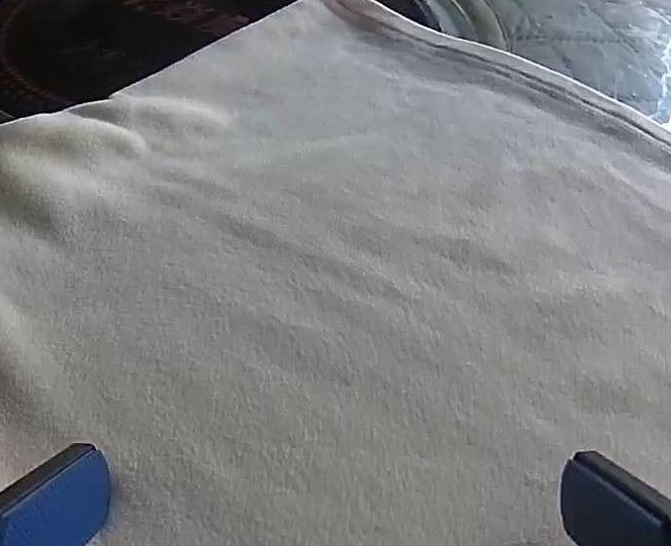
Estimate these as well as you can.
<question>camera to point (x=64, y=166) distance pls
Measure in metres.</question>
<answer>About 0.226 m.</answer>
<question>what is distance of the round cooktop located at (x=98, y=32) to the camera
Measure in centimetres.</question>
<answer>About 32.1 cm.</answer>
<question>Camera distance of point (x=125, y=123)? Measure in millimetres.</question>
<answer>About 253 mm.</answer>
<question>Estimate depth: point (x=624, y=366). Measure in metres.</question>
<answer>About 0.194 m.</answer>
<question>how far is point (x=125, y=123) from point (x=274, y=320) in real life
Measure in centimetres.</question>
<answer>About 10.6 cm.</answer>
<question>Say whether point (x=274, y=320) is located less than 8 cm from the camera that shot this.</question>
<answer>No.</answer>
